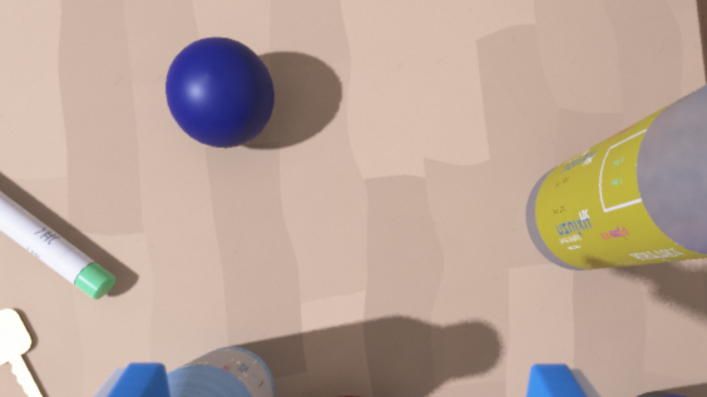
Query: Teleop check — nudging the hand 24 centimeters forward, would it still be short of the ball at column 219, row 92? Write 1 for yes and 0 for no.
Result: 0
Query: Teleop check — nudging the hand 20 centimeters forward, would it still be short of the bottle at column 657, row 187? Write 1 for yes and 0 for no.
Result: 0
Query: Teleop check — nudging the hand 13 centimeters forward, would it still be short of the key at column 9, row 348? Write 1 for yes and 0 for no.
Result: 1
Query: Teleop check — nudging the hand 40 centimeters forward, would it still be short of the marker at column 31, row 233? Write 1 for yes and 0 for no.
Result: 0
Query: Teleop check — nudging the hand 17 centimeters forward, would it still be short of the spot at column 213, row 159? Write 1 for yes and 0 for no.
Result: 1
